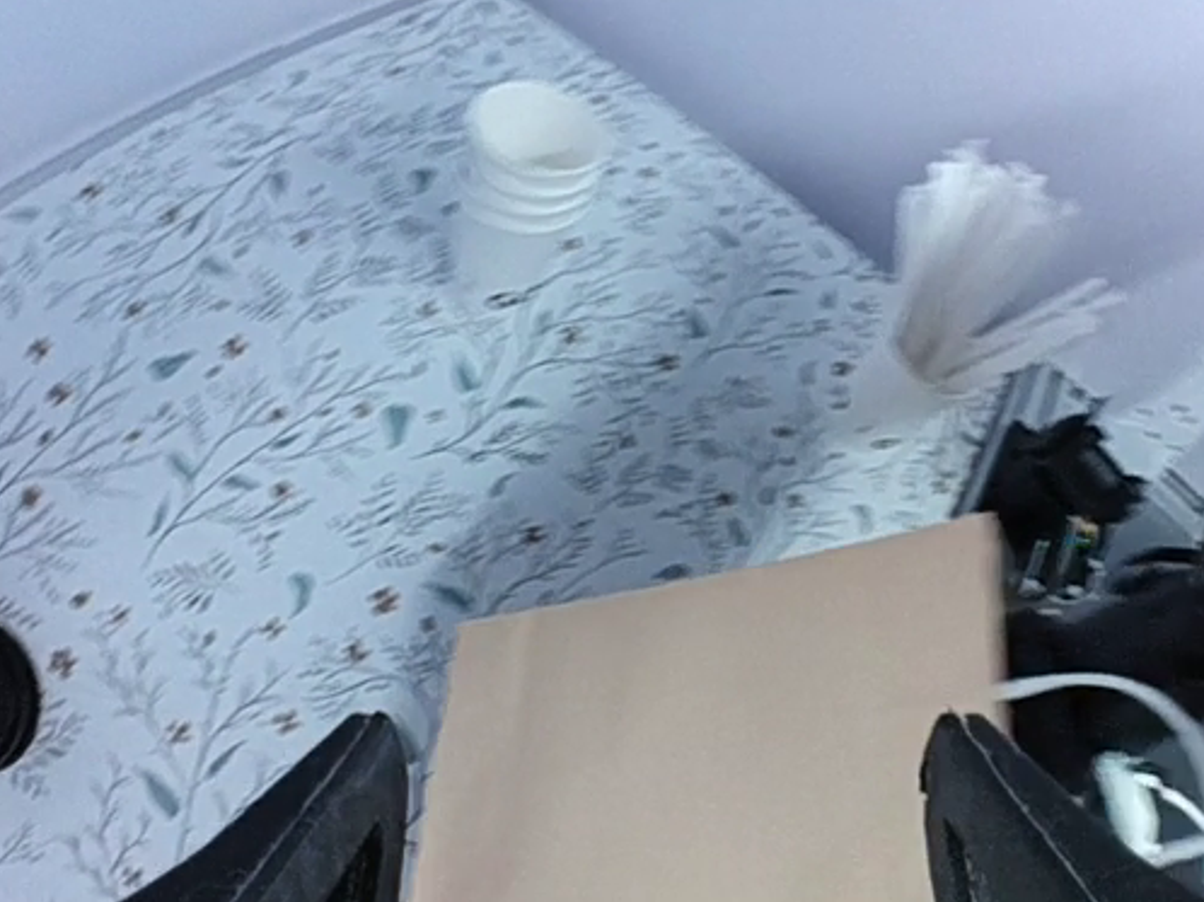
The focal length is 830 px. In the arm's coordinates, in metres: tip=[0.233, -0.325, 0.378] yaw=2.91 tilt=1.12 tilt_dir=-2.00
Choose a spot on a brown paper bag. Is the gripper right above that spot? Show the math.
Brown paper bag: at (678, 760)
Spot straight below the gripper: (409, 832)
Error right in the picture: about 0.079 m
Error up in the picture: about 0.028 m
Picture right, in the arm's axes = (cos(yaw), sin(yaw)) = (cos(2.91), sin(2.91)) = (-0.973, 0.230)
Picture up, in the arm's axes = (-sin(yaw), cos(yaw)) = (-0.230, -0.973)
Move = error right * picture right + error up * picture up = 0.079 * (-0.973, 0.230) + 0.028 * (-0.230, -0.973) = (-0.083, -0.009) m
Goal = tip + move = (0.233, -0.325) + (-0.083, -0.009) = (0.150, -0.334) m
Length of the move = sqrt((-0.083)^2 + (-0.009)^2) = 0.083 m
Lined up (within 0.02 m)? 0.083 >= 0.02, so no
